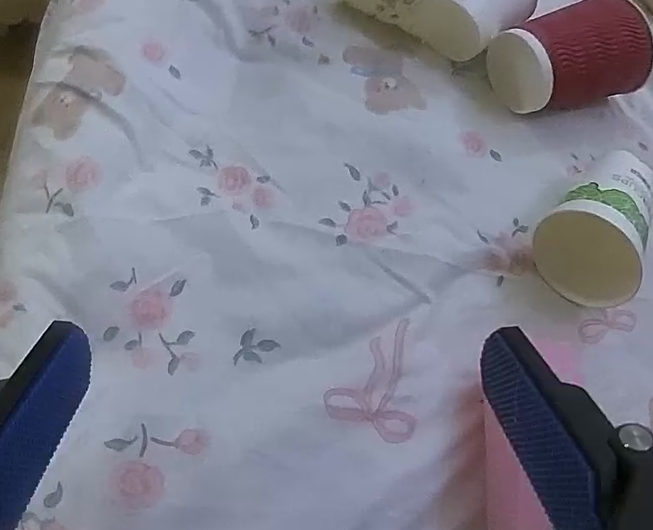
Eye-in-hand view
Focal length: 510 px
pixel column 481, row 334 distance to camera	0.273m
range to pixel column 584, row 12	0.304m
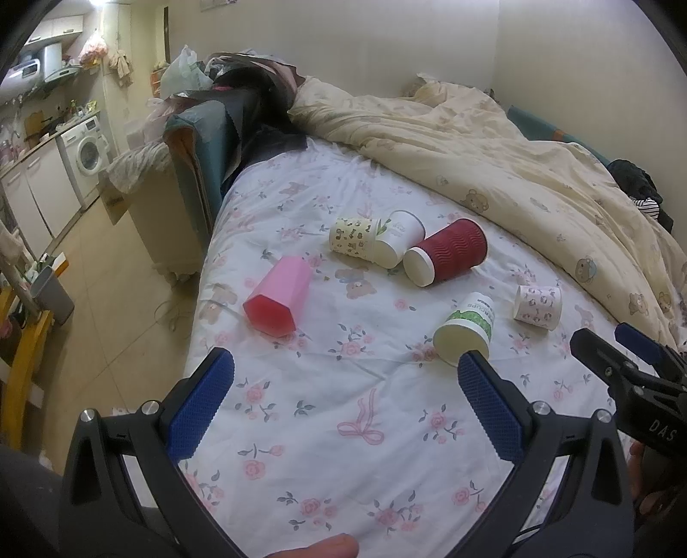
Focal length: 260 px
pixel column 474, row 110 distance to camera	0.961m
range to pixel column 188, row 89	0.703m
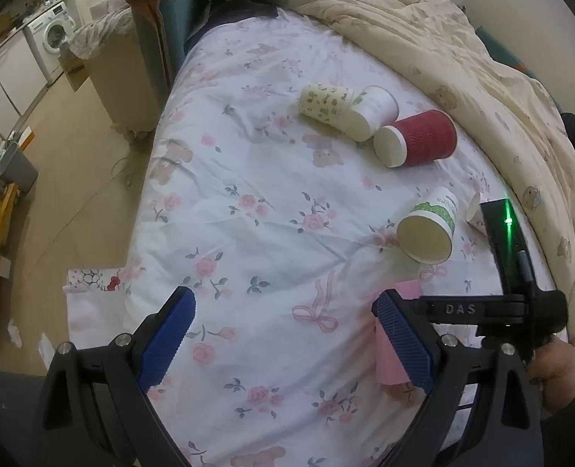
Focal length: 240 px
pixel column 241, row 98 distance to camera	0.307m
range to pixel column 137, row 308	0.185m
